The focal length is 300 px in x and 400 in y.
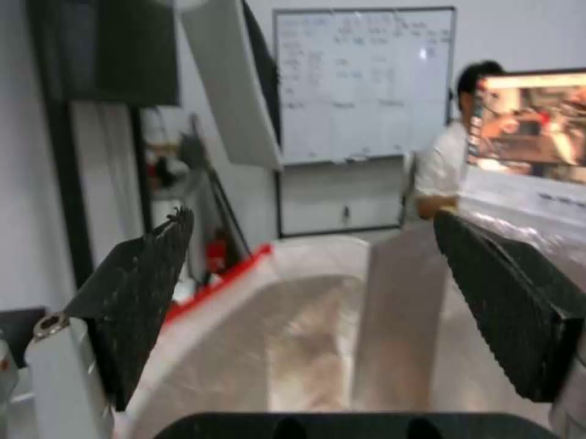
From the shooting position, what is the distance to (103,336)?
2.87 inches

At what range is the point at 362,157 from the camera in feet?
9.295

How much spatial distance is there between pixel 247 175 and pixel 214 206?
388mm

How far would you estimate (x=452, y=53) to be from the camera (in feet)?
9.207

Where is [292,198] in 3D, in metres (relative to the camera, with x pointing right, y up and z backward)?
(-0.022, 0.140, -2.990)

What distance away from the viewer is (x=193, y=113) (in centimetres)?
272.2

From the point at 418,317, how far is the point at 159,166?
1.868m

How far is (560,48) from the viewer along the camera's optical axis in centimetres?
290.3

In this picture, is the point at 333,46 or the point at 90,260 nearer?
the point at 90,260

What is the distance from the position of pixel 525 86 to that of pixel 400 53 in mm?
1849

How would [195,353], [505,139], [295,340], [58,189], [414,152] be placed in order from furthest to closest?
1. [414,152]
2. [505,139]
3. [58,189]
4. [295,340]
5. [195,353]

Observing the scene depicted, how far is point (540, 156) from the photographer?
1024 mm

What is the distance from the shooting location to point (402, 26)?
269.9 cm

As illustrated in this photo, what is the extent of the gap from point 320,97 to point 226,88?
1247 millimetres

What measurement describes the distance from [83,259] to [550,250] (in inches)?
35.25

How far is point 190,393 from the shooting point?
0.233 m

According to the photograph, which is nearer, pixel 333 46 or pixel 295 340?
pixel 295 340

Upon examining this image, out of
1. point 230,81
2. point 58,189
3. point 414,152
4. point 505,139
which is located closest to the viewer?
point 58,189

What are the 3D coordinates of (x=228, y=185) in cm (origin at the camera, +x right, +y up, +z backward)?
(-64.1, 23.0, -291.1)

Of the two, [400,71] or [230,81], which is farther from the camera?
[400,71]

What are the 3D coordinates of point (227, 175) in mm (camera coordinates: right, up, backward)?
(-648, 300, -2889)

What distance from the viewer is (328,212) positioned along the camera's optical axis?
309.1 cm

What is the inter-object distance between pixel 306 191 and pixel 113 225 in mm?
2073
